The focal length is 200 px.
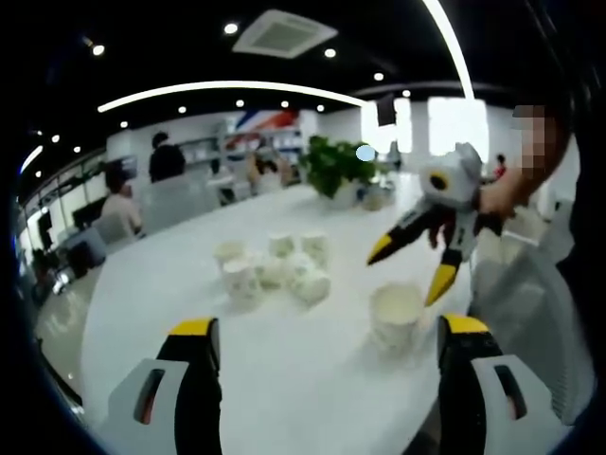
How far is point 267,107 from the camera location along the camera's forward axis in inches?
183.65

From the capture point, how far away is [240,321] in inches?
12.07

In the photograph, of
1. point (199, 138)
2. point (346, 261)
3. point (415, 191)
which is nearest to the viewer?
point (346, 261)

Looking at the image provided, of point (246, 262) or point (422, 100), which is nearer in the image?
point (246, 262)

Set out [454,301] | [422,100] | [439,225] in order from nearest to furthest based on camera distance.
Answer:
[439,225] < [454,301] < [422,100]

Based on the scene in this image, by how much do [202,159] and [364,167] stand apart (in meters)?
4.603

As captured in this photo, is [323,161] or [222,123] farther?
[222,123]

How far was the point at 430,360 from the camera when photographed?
0.208 m

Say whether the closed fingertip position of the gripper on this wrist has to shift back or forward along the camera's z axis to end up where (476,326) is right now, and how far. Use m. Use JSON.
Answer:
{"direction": "back", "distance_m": 0.055}

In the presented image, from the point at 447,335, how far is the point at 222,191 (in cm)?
296.6

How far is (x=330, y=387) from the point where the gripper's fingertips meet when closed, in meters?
0.158

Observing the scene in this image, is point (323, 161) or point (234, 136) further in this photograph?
point (234, 136)

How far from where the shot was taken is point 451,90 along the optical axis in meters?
3.420

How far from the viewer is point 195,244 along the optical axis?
2.059 ft

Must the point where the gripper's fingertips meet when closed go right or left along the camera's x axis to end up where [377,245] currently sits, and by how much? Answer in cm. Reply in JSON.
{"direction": "right", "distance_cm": 7.5}

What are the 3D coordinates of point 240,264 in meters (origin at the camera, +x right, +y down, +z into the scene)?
(-0.146, 0.055, 0.326)

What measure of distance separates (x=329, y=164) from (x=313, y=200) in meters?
0.329

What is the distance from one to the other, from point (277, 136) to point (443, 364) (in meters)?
5.901

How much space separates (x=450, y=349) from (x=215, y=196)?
2.962 metres

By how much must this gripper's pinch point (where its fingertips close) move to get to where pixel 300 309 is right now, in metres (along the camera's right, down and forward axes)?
(-0.038, 0.082, 0.210)

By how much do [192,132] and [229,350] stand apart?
5.146 meters

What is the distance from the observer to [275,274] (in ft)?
1.249

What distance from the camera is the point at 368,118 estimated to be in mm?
4921

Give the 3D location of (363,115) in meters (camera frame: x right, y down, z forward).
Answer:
(1.107, -3.350, 4.966)

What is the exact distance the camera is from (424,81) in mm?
3133

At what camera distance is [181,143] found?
3461 mm

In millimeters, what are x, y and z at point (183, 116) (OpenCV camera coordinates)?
(-3321, -2757, 3281)
